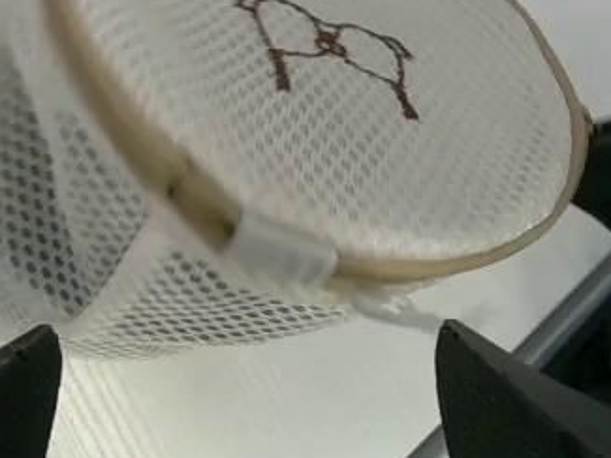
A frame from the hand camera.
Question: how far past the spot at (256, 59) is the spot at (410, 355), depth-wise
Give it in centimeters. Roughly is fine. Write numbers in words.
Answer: Twenty-one centimetres

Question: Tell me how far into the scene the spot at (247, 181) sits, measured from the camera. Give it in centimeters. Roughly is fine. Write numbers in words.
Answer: Sixteen centimetres

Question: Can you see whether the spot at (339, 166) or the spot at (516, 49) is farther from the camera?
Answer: The spot at (516, 49)

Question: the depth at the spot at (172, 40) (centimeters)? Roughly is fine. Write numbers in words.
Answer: Seventeen centimetres

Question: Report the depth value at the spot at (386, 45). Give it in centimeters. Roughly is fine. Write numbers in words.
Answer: Twenty-one centimetres

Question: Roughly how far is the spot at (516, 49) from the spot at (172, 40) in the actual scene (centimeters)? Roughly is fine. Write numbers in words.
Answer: Twelve centimetres

